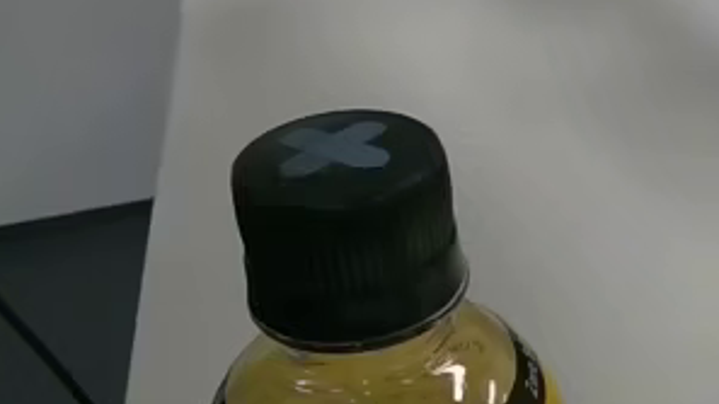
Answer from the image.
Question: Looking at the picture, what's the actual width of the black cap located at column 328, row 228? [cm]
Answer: 2.8 cm.

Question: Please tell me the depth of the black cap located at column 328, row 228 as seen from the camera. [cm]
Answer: 12.1 cm.

